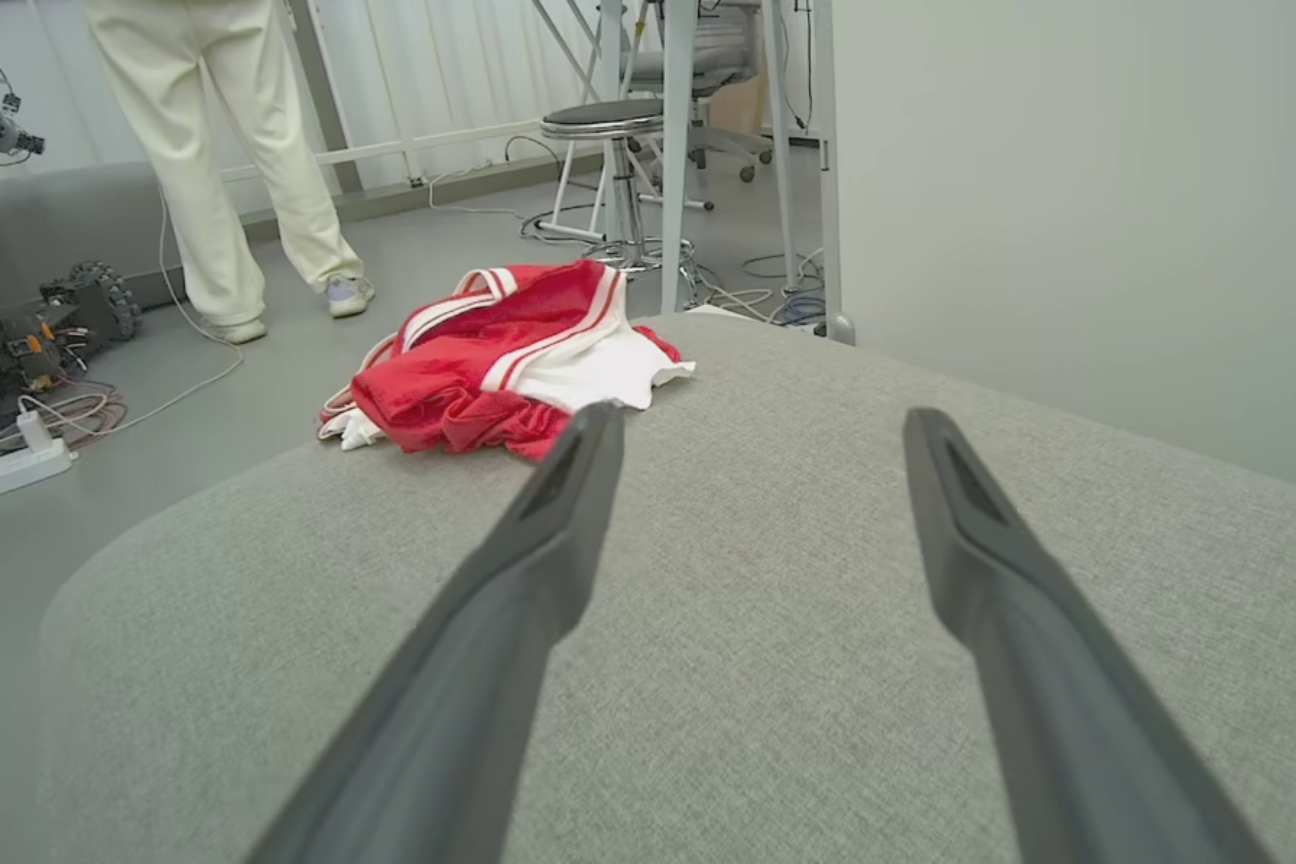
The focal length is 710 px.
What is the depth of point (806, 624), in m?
0.28
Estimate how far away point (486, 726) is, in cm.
6.5
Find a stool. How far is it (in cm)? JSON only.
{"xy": [601, 126], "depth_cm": 144.5}
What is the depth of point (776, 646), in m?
0.27
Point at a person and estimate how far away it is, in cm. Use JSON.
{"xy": [197, 59], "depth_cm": 150.1}
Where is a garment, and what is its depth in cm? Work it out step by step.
Location: (493, 356)
Endpoints: (340, 439), (624, 310)
Size in pixels = √((624 - 340)² + (439 - 310)²) = 312 px
Actual size ≈ 20.6 cm
Distance from the camera = focal length × actual size / size in pixels = 710 × 20.6 / 312 = 46.9 cm
